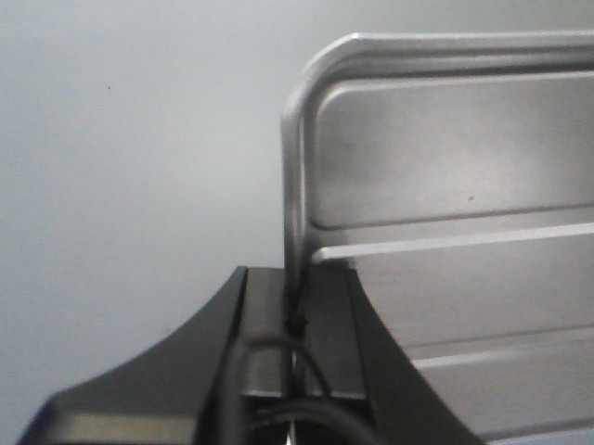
I need the depth offset of the surface at [380, 253] relative to the surface at [197, 341], please.
About 5 centimetres.
The surface at [529, 402] — depth?
About 18 centimetres.
Straight-line distance, the surface at [436, 334] to the surface at [503, 93]?
About 8 centimetres.
I need to know which is nearer the camera, the surface at [239, 400] or the surface at [374, 191].
The surface at [239, 400].
Is the surface at [436, 334] further back in the scene than the surface at [503, 93]? True or false?
True.
